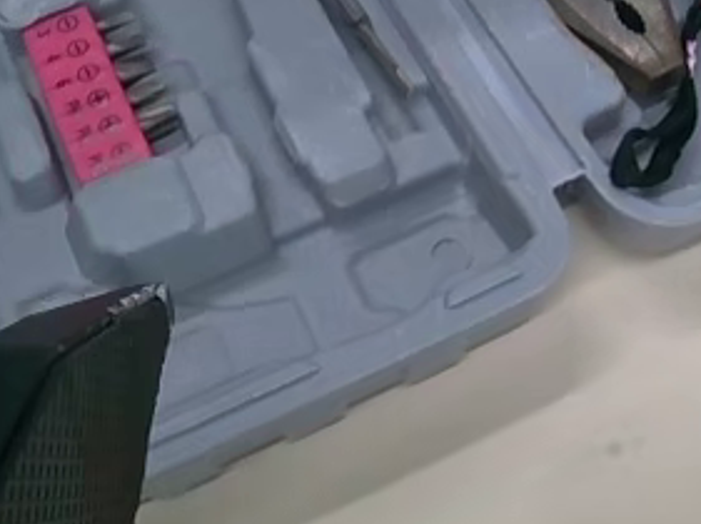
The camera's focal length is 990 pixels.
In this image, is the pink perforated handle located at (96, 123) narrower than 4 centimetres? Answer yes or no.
yes
